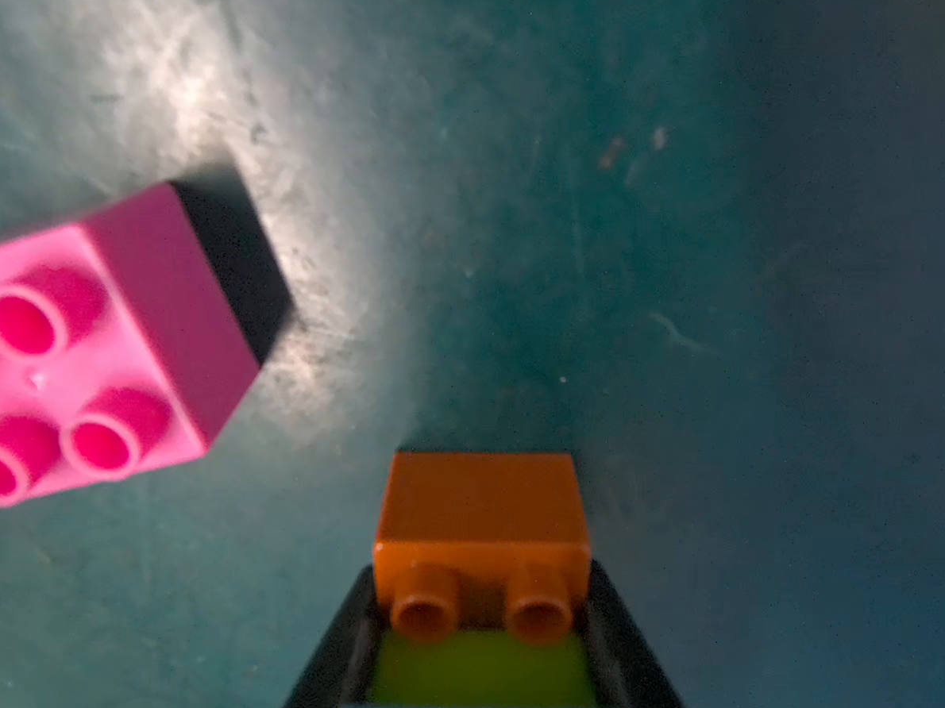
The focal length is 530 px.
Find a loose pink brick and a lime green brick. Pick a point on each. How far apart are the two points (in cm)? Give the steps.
Loose pink brick: at (63, 347), depth ~ 6.0 cm
Lime green brick: at (483, 667), depth ~ 7.1 cm
Gap across the image ~ 6.2 cm
Depth gap = 7.1 - 6.0 = 1.1 cm
Straight-line distance = sqrt(gap across the image**2 + depth gap**2) = sqrt(6.2**2 + 1.1**2) = 6.3 cm
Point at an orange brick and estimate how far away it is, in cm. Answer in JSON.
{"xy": [479, 512], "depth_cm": 7.9}
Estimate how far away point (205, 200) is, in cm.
7.7
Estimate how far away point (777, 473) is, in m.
0.095
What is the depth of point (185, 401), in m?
0.069
